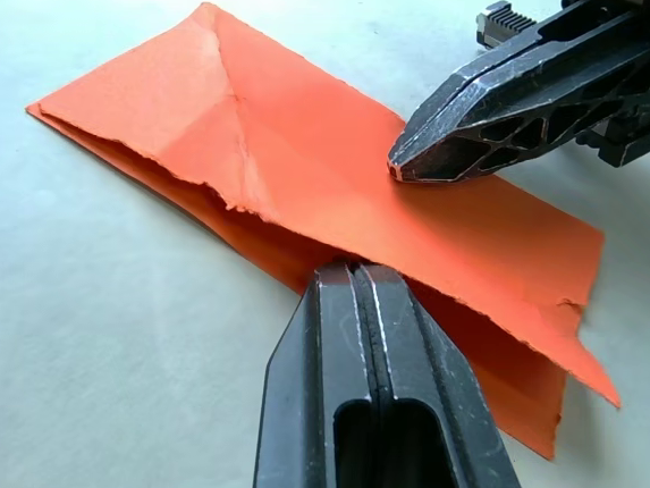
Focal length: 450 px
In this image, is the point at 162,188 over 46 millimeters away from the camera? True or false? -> True
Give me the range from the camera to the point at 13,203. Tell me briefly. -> 99 millimeters, roughly.
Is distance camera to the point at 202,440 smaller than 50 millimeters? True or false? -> False
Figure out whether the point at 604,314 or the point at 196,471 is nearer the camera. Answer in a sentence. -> The point at 196,471 is the nearer one.
